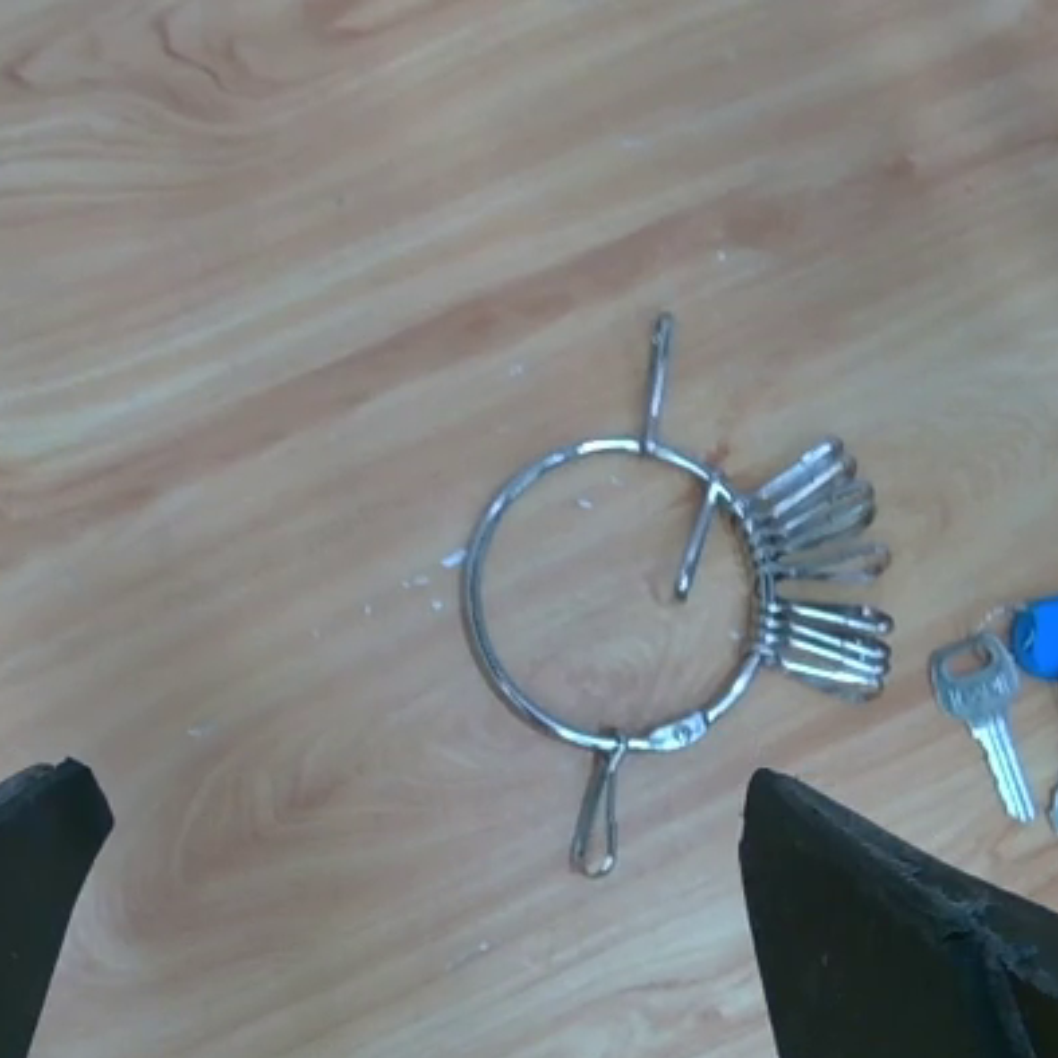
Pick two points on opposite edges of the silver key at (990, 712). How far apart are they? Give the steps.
Actual size ≈ 4.7 cm
Edges: (956, 643), (1033, 797)
Size in pixels = sqrt((1033 - 956)^2 + (797 - 643)^2) = 172 px
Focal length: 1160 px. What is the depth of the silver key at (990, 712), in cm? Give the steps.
Distance from the camera = focal length * actual size / size in pixels = 1160 * 4.7 / 172 = 31.7 cm
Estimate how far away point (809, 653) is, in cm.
31.3
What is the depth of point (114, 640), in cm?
29.0
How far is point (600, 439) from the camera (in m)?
0.31
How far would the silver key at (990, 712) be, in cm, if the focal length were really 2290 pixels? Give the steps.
Distance from the camera = focal length * actual size / size in pixels = 2290 * 4.7 / 172 = 62.6 cm
